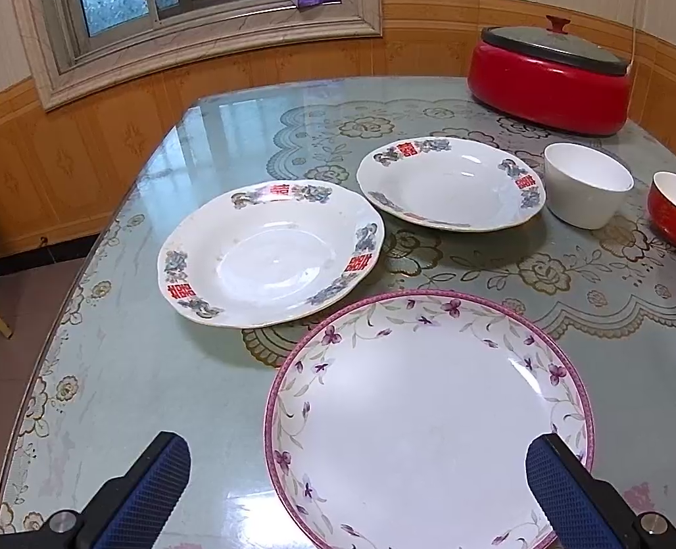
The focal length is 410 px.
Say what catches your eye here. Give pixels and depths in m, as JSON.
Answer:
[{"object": "purple-flowered plate", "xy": [431, 436], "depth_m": 0.231}]

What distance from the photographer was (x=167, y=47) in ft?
4.045

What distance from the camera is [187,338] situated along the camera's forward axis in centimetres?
31.6

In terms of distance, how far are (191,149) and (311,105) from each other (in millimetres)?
235

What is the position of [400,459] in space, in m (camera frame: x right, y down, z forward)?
(0.037, 0.111, 0.223)

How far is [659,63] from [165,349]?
73.31 inches

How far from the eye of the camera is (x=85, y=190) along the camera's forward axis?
1.580 m

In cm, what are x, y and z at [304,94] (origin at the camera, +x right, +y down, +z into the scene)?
(-6.9, -36.4, 75.5)

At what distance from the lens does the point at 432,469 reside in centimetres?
21.5

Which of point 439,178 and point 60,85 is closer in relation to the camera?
point 439,178

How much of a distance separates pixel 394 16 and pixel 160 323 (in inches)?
53.29

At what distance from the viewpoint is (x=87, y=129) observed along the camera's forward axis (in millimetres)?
1392

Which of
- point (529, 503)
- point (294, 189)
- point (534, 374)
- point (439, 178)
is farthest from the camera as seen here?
point (439, 178)

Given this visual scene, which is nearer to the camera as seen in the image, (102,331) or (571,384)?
(571,384)

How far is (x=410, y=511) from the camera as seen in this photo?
0.197 metres

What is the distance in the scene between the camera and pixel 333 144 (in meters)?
0.558

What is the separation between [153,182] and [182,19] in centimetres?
113.4

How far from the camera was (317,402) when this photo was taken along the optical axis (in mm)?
254
